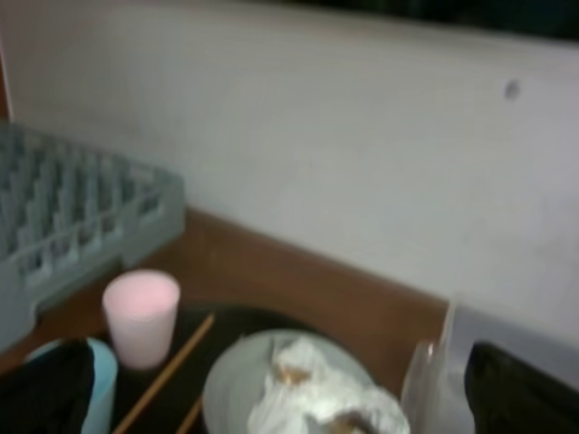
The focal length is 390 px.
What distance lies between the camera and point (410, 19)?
21.03 inches

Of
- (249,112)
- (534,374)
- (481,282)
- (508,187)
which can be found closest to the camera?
(534,374)

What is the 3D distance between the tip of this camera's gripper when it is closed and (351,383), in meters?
0.357

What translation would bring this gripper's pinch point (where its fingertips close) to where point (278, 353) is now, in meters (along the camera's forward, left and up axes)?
(0.342, 0.010, -0.118)

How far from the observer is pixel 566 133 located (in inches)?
19.94

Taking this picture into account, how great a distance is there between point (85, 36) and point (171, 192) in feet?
1.340

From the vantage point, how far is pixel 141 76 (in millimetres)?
750

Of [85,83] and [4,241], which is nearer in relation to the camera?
[4,241]

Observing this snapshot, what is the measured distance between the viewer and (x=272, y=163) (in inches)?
27.48

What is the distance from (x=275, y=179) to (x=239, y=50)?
22.6cm

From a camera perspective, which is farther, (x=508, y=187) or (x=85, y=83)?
(x=85, y=83)

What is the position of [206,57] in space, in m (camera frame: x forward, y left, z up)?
(0.679, 0.145, 0.280)

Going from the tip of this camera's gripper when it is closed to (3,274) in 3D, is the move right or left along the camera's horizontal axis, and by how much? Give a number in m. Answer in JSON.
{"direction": "left", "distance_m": 0.300}

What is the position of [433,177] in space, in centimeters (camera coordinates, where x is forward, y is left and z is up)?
(59.2, -21.5, 5.9)

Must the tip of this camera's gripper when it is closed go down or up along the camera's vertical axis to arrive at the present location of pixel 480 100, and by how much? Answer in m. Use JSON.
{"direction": "up", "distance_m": 0.192}

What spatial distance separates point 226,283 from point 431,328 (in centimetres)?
31.1

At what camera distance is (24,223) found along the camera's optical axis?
0.621 m

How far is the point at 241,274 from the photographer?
626 mm

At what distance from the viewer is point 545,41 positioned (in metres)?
0.484

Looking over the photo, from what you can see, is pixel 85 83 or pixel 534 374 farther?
pixel 85 83

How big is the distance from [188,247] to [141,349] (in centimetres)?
28.1

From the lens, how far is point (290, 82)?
24.94 inches

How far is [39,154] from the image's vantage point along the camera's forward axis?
2.542 ft

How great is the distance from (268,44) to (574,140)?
45.3 cm

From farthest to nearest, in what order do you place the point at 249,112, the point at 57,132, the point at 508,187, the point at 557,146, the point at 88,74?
the point at 57,132 → the point at 88,74 → the point at 249,112 → the point at 508,187 → the point at 557,146

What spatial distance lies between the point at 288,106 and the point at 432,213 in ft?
0.940

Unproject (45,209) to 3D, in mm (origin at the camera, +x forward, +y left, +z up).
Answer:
(634, 406, 13)
